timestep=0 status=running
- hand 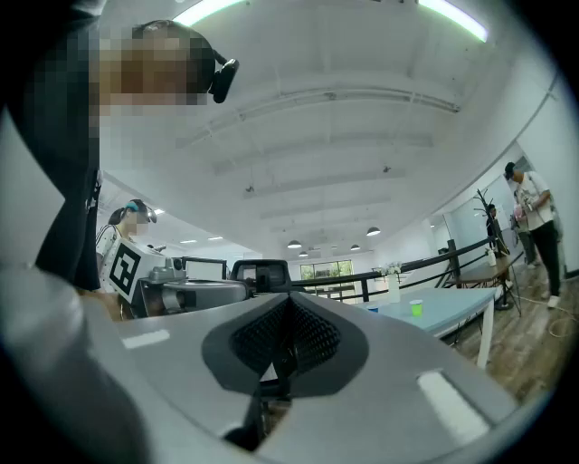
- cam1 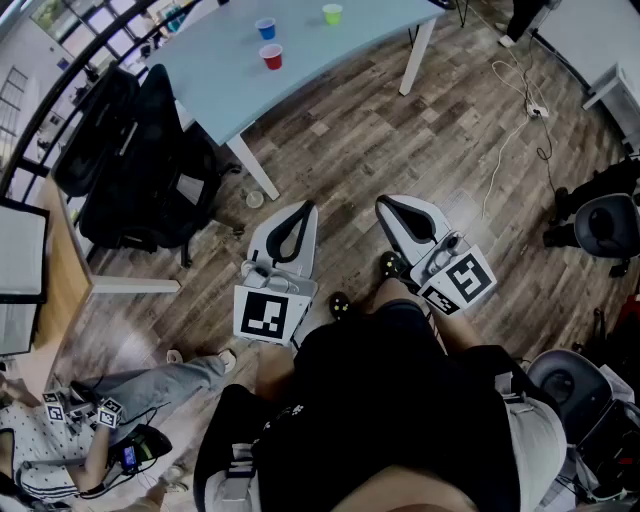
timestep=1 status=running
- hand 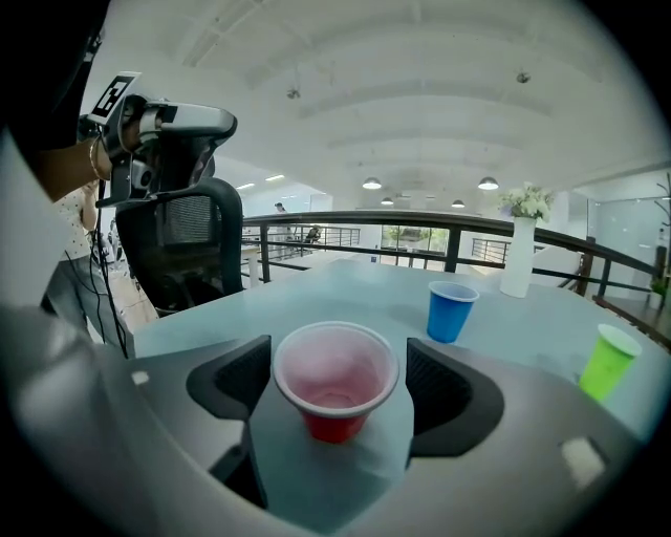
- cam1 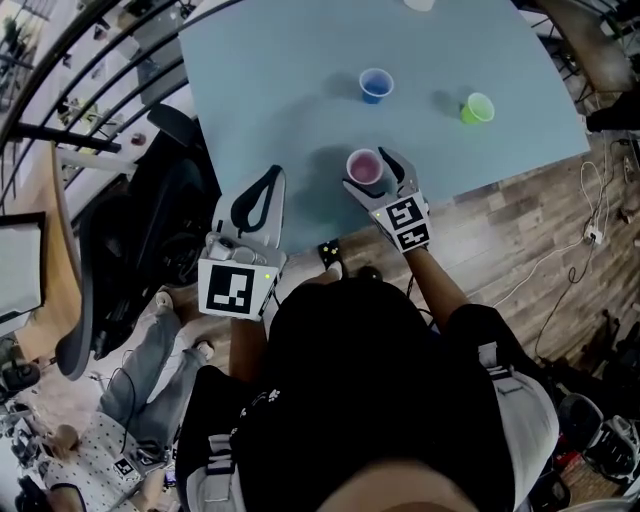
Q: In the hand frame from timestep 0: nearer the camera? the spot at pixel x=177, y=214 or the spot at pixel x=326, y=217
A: spot at pixel x=177, y=214
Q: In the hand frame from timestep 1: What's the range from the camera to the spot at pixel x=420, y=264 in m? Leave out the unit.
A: 7.88
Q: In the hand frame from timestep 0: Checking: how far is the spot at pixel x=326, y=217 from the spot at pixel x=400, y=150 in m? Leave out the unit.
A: 4.02
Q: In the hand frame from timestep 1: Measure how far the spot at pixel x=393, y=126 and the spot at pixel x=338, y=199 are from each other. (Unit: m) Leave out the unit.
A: 3.60
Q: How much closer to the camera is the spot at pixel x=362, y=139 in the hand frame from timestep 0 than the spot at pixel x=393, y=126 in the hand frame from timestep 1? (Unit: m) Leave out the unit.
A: 0.56
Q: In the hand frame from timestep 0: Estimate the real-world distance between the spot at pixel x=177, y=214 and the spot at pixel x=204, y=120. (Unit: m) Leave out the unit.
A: 2.11
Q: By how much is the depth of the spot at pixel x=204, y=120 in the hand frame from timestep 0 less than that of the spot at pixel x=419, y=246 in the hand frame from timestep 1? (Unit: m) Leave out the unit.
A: 5.29
